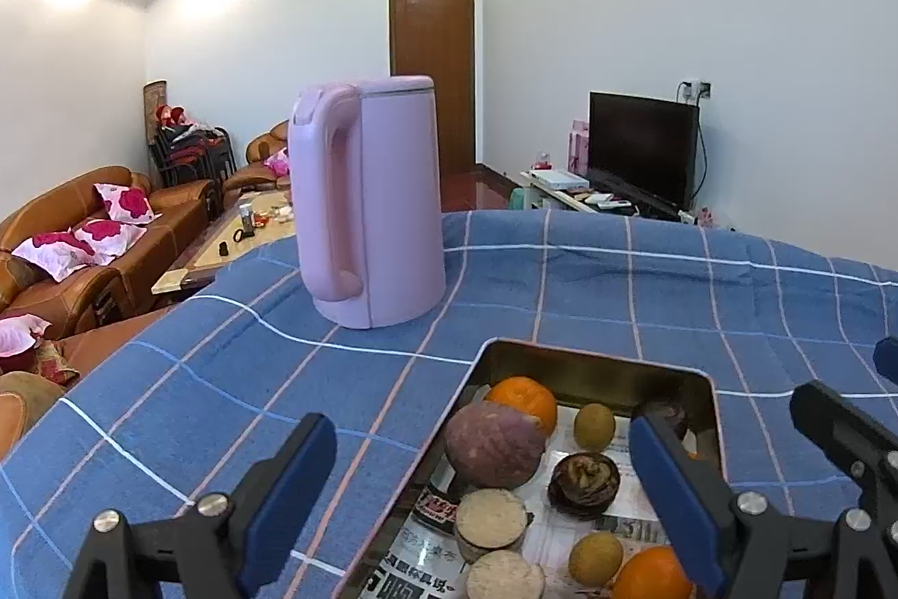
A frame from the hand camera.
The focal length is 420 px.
Prompt: I need to know which of the tall pink kettle and the purple fruit is farther from the camera. Use a full sentence.
Response: Given the tall pink kettle and the purple fruit, the farther one from the lens is the tall pink kettle.

Prompt: Looking at the purple fruit, how wide is it? Use a full sentence.
Response: For the purple fruit, the width is 4.7 centimeters.

